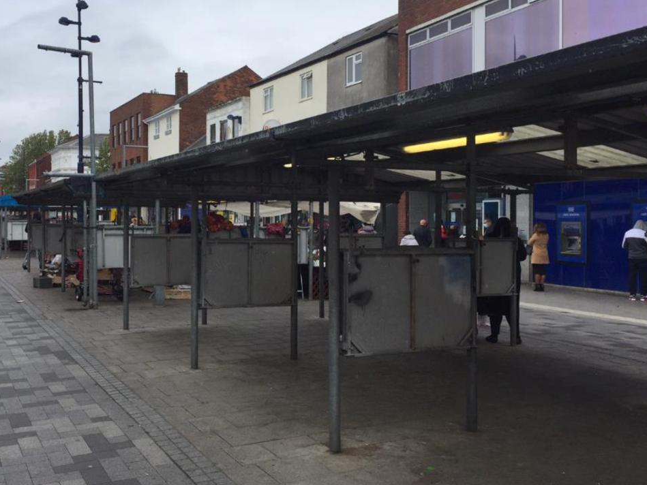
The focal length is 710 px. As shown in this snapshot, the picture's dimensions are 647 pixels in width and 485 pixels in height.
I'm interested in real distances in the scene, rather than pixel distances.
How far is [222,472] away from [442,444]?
1.69 m

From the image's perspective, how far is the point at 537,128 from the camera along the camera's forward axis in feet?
21.6

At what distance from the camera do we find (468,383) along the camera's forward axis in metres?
5.76

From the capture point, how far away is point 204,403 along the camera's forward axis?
675 cm

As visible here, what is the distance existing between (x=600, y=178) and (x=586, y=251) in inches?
439

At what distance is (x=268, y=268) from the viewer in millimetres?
8812

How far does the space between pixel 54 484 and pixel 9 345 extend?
587cm

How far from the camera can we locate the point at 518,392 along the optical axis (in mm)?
7156

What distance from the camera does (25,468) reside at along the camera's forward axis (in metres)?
5.01

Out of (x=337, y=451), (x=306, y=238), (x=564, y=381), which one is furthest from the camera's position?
(x=306, y=238)

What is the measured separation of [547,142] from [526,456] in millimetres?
3321

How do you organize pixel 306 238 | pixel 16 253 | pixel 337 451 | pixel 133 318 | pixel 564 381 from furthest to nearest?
pixel 16 253 → pixel 306 238 → pixel 133 318 → pixel 564 381 → pixel 337 451

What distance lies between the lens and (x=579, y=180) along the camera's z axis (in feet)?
26.0

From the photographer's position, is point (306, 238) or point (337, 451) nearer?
point (337, 451)

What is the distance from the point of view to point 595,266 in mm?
17060

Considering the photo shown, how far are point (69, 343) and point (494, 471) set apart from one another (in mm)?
7076

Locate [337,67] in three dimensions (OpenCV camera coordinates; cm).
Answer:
(58, -704, 2871)

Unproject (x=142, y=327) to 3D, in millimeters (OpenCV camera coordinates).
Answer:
(-2943, 1389, 11616)

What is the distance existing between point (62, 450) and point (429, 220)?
65.4 ft

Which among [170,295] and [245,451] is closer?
[245,451]

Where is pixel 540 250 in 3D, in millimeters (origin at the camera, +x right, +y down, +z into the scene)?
(5301, 192, 17401)

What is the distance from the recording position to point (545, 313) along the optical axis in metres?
13.8

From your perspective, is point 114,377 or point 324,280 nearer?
point 114,377
